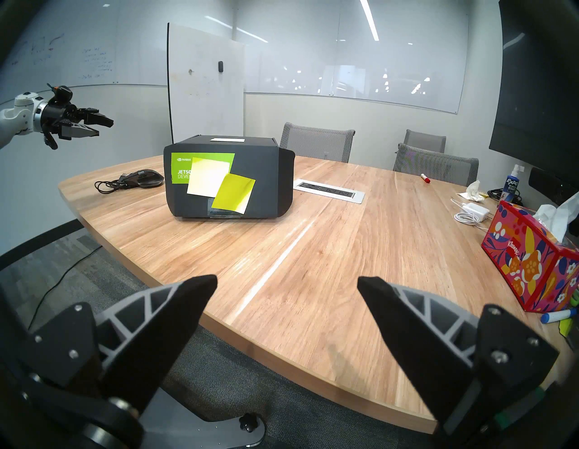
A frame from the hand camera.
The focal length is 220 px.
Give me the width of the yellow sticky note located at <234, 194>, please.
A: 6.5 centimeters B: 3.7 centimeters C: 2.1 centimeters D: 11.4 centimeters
A
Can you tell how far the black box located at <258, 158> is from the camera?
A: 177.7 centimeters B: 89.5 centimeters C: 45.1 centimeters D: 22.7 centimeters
C
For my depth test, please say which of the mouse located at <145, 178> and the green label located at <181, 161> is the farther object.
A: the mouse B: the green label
A
